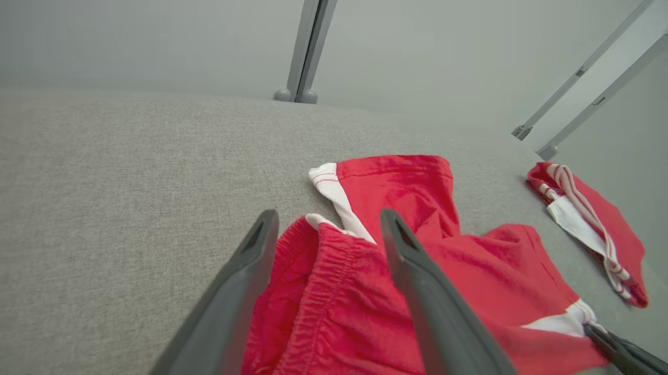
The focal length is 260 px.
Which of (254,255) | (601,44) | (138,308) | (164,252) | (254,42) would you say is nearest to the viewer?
(254,255)

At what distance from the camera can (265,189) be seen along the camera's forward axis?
0.687ft

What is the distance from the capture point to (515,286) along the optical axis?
0.198 meters

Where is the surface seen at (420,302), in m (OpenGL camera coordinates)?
(0.024, -0.029, -0.069)

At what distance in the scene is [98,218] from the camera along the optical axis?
154 millimetres

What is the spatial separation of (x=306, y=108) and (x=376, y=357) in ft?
0.982

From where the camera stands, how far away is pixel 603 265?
303mm

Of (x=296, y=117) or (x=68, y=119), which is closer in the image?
(x=68, y=119)

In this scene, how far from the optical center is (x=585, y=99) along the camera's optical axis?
2.932ft

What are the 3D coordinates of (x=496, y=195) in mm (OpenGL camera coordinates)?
(216, 3, -335)

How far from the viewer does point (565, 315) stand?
8.07 inches

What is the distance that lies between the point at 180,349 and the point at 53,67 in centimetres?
61.6

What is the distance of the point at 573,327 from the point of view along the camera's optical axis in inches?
8.00

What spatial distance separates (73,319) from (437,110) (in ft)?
3.063

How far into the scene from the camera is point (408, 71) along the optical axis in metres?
0.687

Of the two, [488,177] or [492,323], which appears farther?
[488,177]

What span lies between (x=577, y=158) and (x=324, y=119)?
3.543 ft

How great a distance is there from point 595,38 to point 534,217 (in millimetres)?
977

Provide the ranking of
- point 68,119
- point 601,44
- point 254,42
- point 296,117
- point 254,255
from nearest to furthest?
point 254,255 → point 68,119 → point 296,117 → point 254,42 → point 601,44

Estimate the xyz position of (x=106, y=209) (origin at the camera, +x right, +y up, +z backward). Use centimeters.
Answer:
(-14.6, -0.7, -15.9)

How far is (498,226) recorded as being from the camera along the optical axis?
0.286 metres

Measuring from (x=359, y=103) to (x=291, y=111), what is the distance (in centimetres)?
43.8

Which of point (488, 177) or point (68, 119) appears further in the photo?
point (488, 177)
